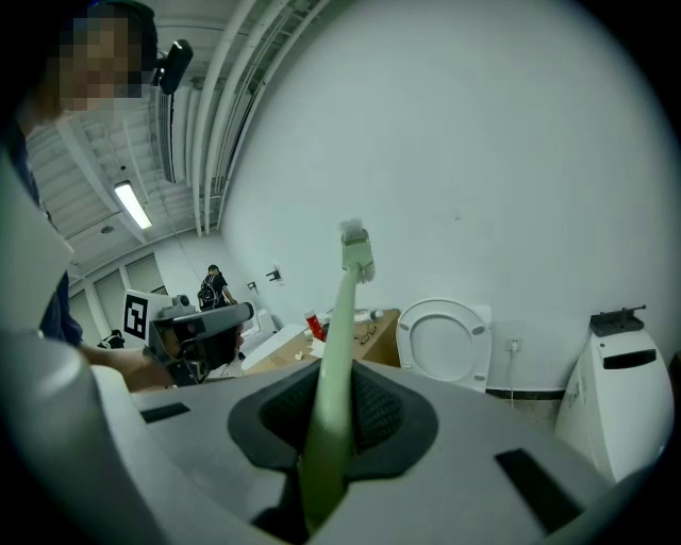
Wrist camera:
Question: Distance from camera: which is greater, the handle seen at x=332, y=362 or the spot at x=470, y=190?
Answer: spot at x=470, y=190

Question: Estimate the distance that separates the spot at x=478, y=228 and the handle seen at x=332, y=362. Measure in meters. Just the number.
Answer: 0.680

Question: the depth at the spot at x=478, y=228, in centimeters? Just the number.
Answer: 47.4

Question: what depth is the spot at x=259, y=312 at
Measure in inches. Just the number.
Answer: 81.8

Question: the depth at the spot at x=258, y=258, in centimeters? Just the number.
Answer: 186.7

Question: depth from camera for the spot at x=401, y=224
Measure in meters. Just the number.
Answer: 0.672

